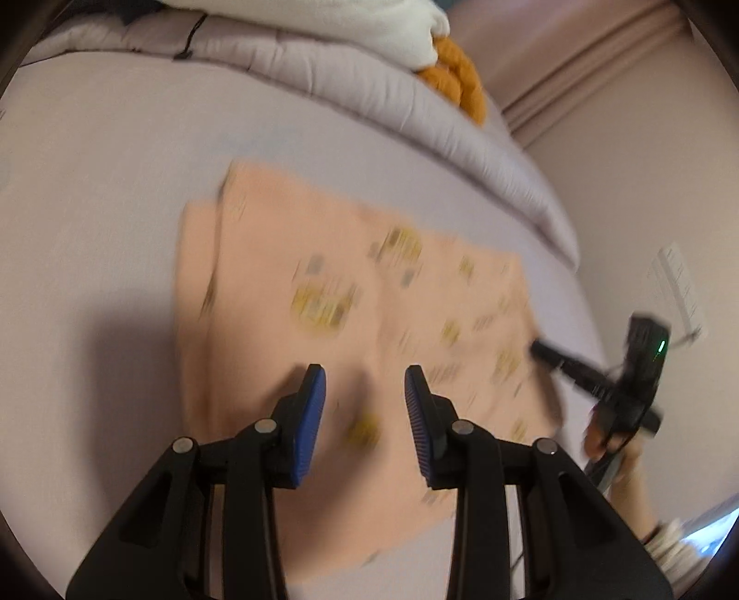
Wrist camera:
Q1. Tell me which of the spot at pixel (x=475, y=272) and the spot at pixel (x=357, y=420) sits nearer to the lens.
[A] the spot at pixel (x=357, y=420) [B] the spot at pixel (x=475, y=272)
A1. A

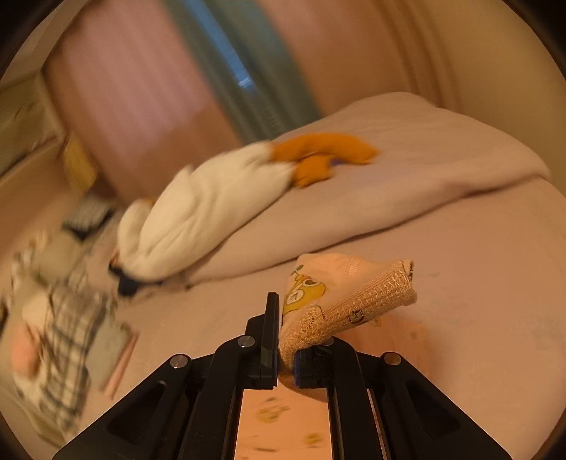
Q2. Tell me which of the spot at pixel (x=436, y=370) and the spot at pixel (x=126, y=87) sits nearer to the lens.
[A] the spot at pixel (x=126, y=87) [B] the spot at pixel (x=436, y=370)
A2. B

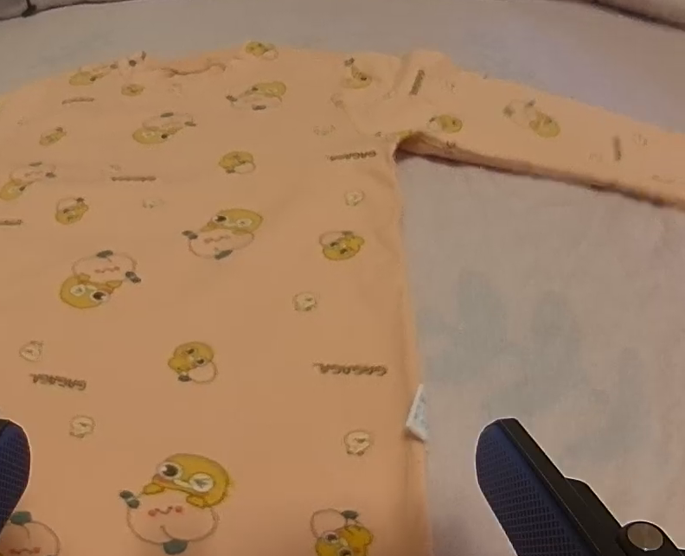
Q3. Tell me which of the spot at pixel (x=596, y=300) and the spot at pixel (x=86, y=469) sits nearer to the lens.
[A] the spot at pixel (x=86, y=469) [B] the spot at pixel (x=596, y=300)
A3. A

